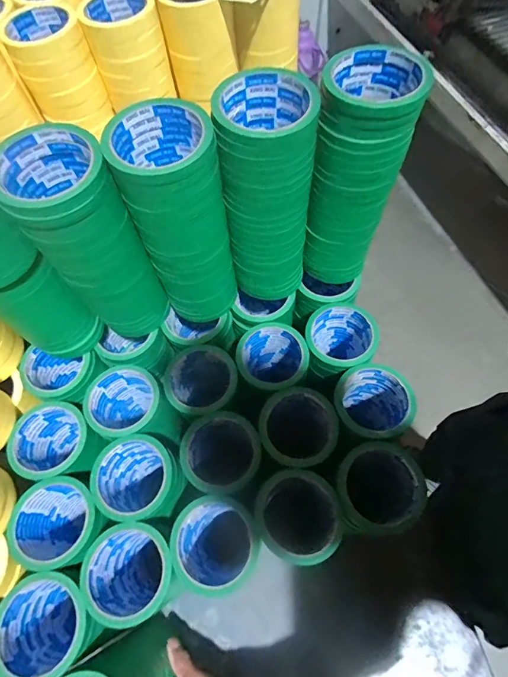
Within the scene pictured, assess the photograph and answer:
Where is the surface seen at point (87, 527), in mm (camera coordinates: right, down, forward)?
(-182, 208, 419)

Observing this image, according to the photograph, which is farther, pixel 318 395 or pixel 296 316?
pixel 296 316

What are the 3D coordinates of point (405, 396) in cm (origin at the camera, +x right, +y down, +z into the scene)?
(18.6, 7.1, 46.8)

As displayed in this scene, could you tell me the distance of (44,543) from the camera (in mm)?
456

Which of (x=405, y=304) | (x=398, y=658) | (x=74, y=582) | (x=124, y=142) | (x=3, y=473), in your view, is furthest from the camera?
(x=405, y=304)

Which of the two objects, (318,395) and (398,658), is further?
(398,658)

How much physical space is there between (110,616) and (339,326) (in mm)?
435

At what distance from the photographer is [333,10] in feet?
6.366

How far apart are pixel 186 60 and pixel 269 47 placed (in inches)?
4.65

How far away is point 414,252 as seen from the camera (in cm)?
168.7

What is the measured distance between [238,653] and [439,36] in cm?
227.9

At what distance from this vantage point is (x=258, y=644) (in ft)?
1.840

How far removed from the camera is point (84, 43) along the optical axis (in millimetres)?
489

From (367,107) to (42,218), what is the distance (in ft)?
0.950

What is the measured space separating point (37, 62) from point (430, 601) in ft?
3.047

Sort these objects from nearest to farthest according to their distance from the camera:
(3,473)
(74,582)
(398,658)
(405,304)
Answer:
(74,582) → (3,473) → (398,658) → (405,304)

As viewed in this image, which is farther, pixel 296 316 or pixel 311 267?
pixel 296 316

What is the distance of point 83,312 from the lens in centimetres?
47.2

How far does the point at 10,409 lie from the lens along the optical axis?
477 mm

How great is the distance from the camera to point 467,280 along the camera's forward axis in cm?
159.7

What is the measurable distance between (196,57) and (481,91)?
68.39 inches

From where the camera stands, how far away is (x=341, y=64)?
34.8 centimetres

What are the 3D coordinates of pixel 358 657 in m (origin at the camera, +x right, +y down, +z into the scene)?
(0.150, 0.460, 0.550)
